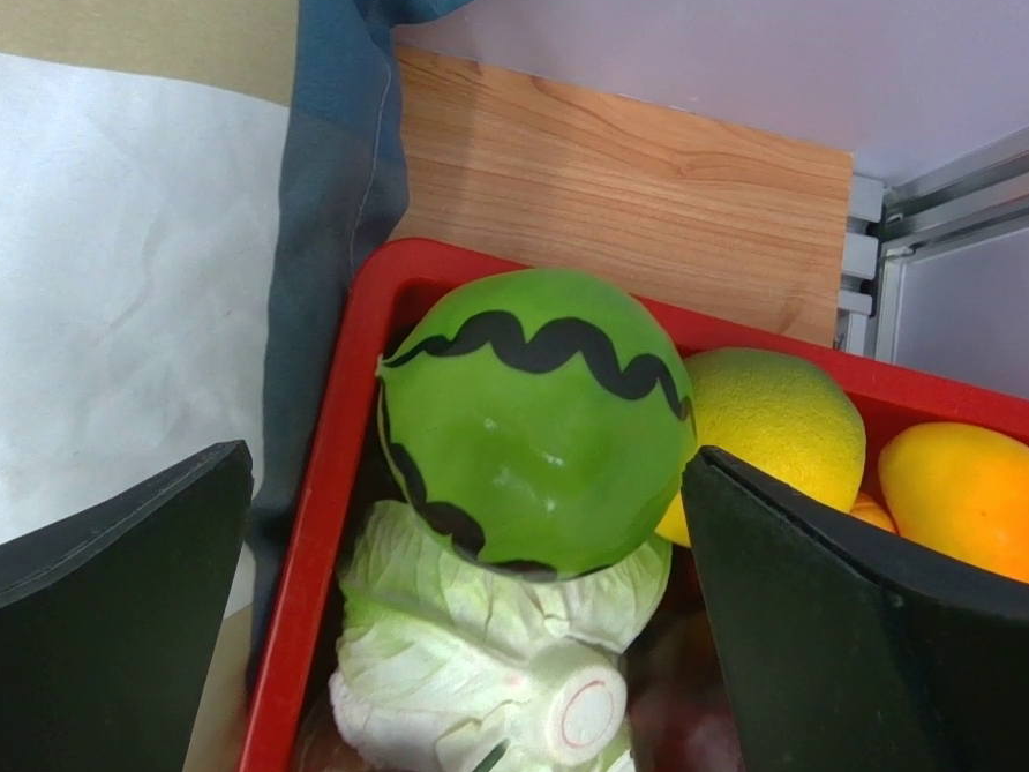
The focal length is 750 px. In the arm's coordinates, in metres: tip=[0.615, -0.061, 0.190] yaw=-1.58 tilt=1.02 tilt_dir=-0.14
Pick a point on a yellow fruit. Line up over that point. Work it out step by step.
Yellow fruit: at (984, 502)
Spot straight below the gripper: (442, 463)
Offset right in the picture: about 0.184 m
Offset up in the picture: about -0.014 m
Picture right, in the arm's axes = (cos(yaw), sin(yaw)) = (cos(-1.58), sin(-1.58)) = (-0.009, -1.000)
Picture up, in the arm's axes = (-sin(yaw), cos(yaw)) = (1.000, -0.009)
Move = offset right * picture right + offset up * picture up = 0.184 * (-0.009, -1.000) + (-0.014) * (1.000, -0.009) = (-0.016, -0.184) m
New position = tip + move = (0.615, -0.061) + (-0.016, -0.184) = (0.599, -0.245) m
Distance to move = sqrt((-0.016)^2 + (-0.184)^2) = 0.185 m
Already lined up (within 0.02 m)? 0.185 >= 0.02, so no
